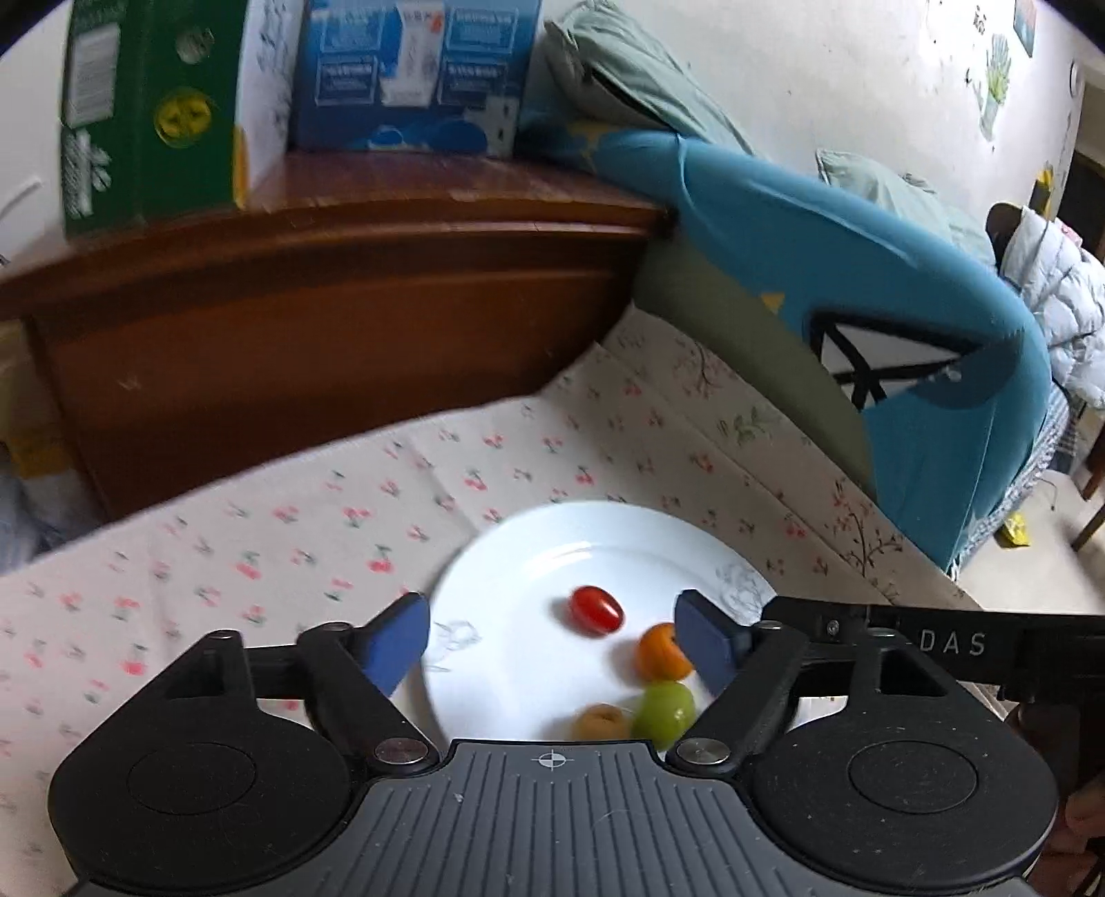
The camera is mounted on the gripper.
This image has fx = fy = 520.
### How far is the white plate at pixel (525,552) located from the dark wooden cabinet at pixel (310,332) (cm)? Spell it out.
Twenty centimetres.

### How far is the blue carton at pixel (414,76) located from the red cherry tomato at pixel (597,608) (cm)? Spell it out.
Fifty centimetres.

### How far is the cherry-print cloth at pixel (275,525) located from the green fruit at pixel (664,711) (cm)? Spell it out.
Twenty-four centimetres.

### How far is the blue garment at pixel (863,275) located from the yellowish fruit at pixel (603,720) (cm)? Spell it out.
Twenty-eight centimetres.

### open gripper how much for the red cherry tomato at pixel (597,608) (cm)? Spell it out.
Three centimetres.

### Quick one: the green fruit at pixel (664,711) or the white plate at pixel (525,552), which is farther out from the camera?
The white plate.

